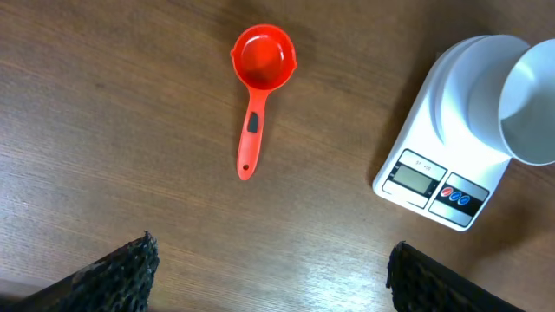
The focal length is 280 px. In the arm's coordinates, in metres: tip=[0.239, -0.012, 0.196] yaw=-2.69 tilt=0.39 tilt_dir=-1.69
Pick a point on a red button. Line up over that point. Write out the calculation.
Red button: pixel (446, 191)
Going straight down, the gripper lands at: (233, 163)
Gap right in the picture ≈ 0.255 m
Gap up in the picture ≈ -0.039 m
Picture right, in the arm's axes = (cos(yaw), sin(yaw)) = (cos(-2.69), sin(-2.69)) = (-0.900, -0.436)
Picture up, in the arm's axes = (-sin(yaw), cos(yaw)) = (0.436, -0.900)
Move = gap right × picture right + gap up × picture up = 0.255 × (-0.900, -0.436) + (-0.039) × (0.436, -0.900) = (-0.247, -0.076) m
New position = tip + move = (0.239, -0.012) + (-0.247, -0.076) = (-0.008, -0.088) m
Distance to move = √((-0.247)² + (-0.076)²) = 0.258 m
Lined up before the move (within 0.02 m)? 0.258 ≥ 0.02, so no
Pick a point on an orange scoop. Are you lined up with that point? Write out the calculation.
Orange scoop: pixel (263, 52)
Going straight down, the gripper lands at: (233, 163)
Gap right in the picture ≈ 0.029 m
Gap up in the picture ≈ 0.112 m
Picture right, in the arm's axes = (cos(yaw), sin(yaw)) = (cos(-2.69), sin(-2.69)) = (-0.900, -0.436)
Picture up, in the arm's axes = (-sin(yaw), cos(yaw)) = (0.436, -0.900)
Move = gap right × picture right + gap up × picture up = 0.029 × (-0.900, -0.436) + 0.112 × (0.436, -0.900) = (0.023, -0.113) m
New position = tip + move = (0.239, -0.012) + (0.023, -0.113) = (0.262, -0.125) m
Distance to move = √(0.023² + (-0.113)²) = 0.115 m
Lined up (within 0.02 m)? 0.115 ≥ 0.02, so no
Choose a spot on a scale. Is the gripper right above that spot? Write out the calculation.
Scale: pixel (440, 174)
Going straight down, the gripper lands at: (233, 163)
Gap right in the picture ≈ 0.241 m
Gap up in the picture ≈ -0.016 m
Picture right, in the arm's axes = (cos(yaw), sin(yaw)) = (cos(-2.69), sin(-2.69)) = (-0.900, -0.436)
Picture up, in the arm's axes = (-sin(yaw), cos(yaw)) = (0.436, -0.900)
Move = gap right × picture right + gap up × picture up = 0.241 × (-0.900, -0.436) + (-0.016) × (0.436, -0.900) = (-0.224, -0.091) m
New position = tip + move = (0.239, -0.012) + (-0.224, -0.091) = (0.015, -0.103) m
Distance to move = √((-0.224)² + (-0.091)²) = 0.242 m
Lined up (within 0.02 m)? 0.242 ≥ 0.02, so no
